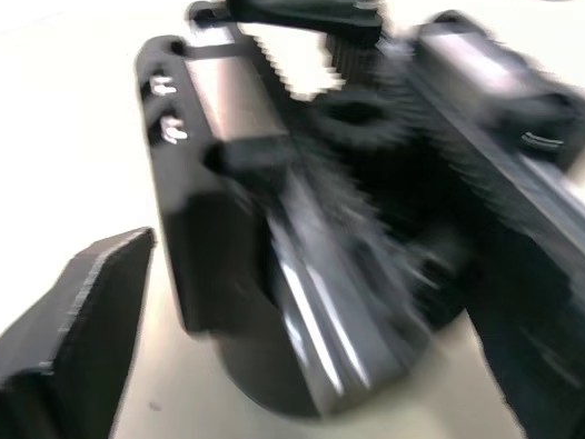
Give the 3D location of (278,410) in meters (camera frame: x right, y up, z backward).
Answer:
(-0.003, -0.041, -0.095)

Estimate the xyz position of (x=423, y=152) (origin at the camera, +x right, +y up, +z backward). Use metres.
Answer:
(0.023, 0.012, -0.079)

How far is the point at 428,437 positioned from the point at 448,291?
38mm

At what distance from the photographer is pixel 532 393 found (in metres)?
0.068

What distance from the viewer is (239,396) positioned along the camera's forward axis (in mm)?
98

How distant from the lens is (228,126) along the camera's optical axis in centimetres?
6.5

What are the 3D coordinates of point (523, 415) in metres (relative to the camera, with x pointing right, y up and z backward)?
(0.036, -0.031, -0.070)

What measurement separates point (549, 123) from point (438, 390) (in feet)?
0.201

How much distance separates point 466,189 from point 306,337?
0.120ft

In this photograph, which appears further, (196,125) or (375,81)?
(375,81)

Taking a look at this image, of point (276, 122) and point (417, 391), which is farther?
point (417, 391)

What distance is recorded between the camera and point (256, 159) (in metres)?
0.061

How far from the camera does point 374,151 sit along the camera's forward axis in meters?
0.076

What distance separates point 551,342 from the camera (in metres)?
0.063

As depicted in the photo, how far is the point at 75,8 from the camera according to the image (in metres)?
0.228

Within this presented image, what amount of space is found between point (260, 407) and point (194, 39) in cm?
7.8

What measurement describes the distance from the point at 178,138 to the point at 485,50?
0.196 feet

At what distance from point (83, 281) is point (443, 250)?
57 mm

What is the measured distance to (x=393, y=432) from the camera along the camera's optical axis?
0.093 m

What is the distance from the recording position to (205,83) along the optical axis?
7.1cm
